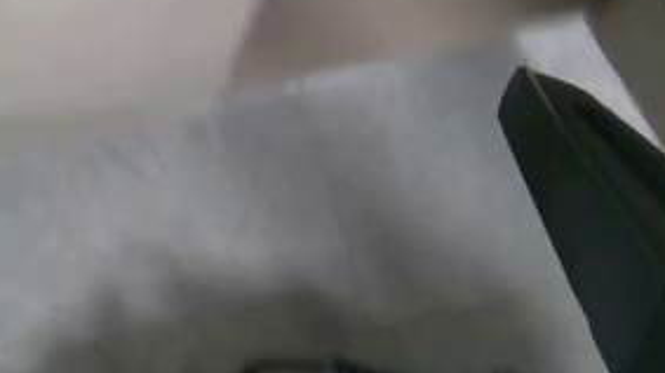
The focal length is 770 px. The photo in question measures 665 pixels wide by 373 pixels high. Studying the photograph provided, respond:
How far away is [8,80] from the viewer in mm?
443

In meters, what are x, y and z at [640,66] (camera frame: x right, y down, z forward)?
(0.262, -0.106, 0.728)

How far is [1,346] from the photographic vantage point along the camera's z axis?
2.184ft

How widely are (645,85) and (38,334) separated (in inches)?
23.13

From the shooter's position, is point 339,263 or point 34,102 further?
point 339,263

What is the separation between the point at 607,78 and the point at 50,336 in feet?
2.09

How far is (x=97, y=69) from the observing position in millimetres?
470

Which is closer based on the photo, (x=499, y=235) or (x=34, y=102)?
(x=34, y=102)

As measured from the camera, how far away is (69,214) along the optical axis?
2.306 ft

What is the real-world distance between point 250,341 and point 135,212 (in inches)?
6.46

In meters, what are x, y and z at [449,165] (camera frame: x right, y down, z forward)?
(0.114, -0.023, 0.820)

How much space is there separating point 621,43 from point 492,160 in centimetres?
16.8

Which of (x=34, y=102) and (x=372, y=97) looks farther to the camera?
(x=372, y=97)

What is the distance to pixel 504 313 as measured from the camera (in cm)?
80.6

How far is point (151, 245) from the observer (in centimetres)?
72.2

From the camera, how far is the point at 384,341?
768 mm

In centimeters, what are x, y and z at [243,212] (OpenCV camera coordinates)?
(-8.9, 2.5, 75.3)

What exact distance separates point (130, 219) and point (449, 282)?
1.047 ft

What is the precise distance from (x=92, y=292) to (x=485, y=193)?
0.41 metres

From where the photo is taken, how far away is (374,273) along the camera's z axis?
0.78m

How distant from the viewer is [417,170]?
809mm
